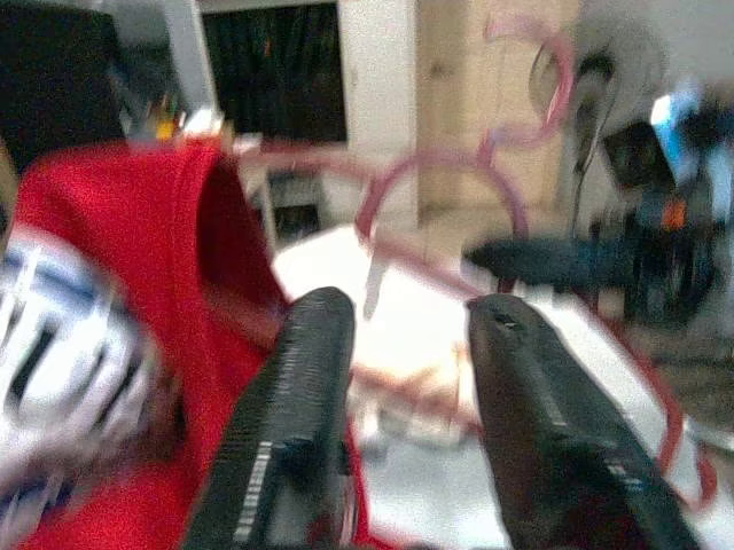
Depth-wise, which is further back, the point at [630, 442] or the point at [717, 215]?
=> the point at [717, 215]
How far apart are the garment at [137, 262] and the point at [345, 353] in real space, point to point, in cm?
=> approx. 13.9 cm
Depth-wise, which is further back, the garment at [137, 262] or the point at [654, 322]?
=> the point at [654, 322]
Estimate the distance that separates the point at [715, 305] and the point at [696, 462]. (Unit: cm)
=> approx. 14.0 cm
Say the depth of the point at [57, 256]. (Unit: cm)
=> approx. 18.8 cm
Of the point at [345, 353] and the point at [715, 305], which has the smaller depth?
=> the point at [345, 353]
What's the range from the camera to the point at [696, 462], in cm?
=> approx. 29.2 cm
